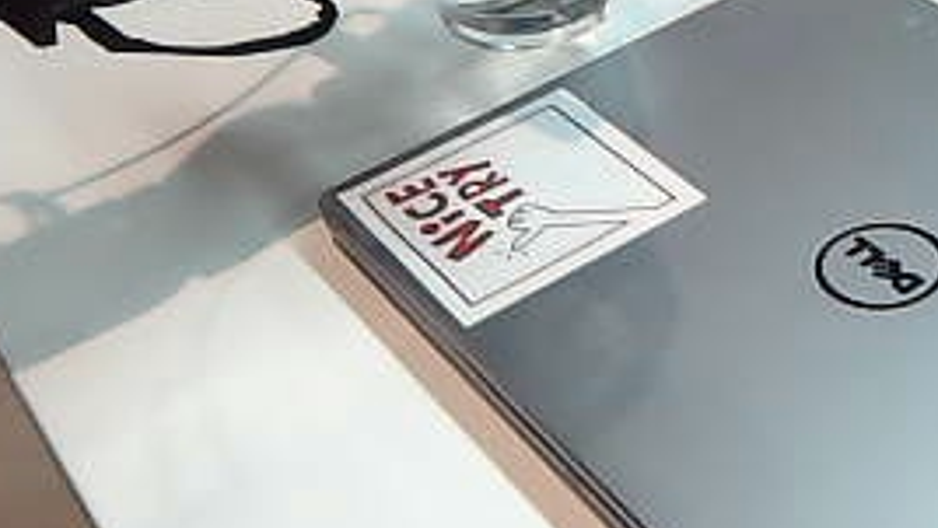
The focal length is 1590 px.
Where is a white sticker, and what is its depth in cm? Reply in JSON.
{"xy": [547, 183], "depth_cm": 53.3}
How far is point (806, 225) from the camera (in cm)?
50.2
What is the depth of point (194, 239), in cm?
56.1
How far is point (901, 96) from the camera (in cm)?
54.9
